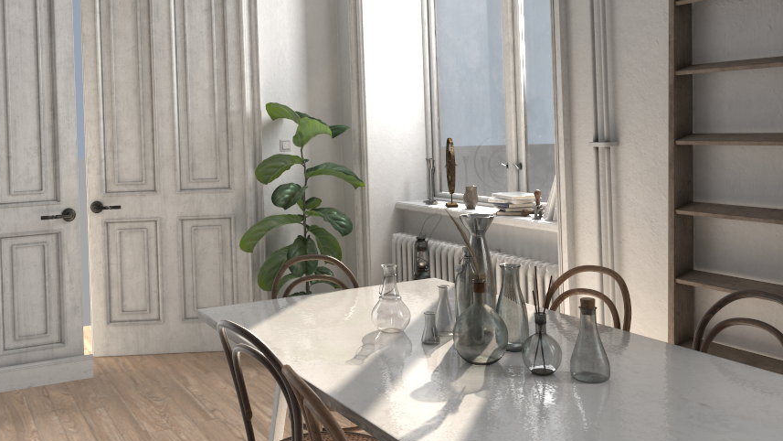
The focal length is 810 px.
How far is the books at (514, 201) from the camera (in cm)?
452.6
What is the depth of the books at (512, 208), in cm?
453.6
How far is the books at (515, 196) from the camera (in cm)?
451.7
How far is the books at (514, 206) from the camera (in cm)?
453.3
